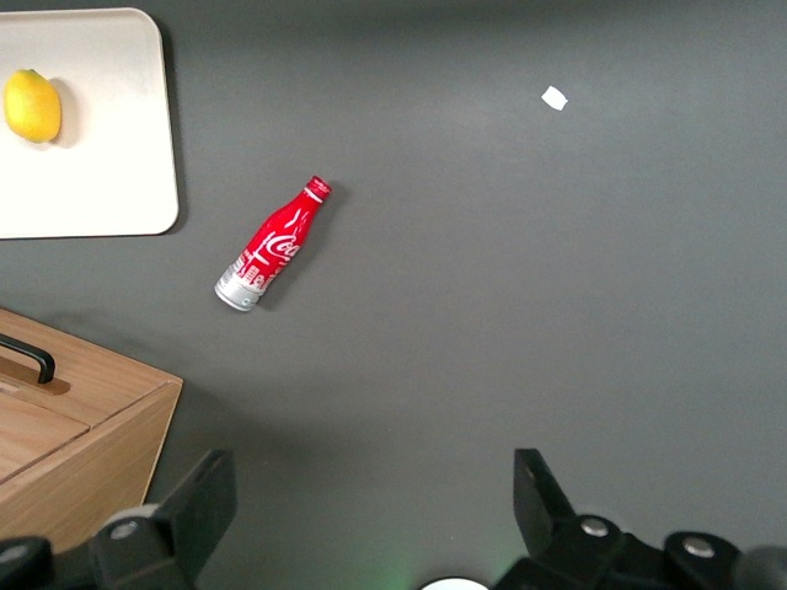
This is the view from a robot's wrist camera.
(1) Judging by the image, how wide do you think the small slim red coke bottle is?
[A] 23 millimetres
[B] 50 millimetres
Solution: B
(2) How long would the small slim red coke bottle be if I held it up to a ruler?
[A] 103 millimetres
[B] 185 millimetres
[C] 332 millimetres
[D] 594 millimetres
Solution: B
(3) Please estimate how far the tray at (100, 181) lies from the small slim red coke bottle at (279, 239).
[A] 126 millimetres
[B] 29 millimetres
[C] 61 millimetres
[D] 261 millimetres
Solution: D
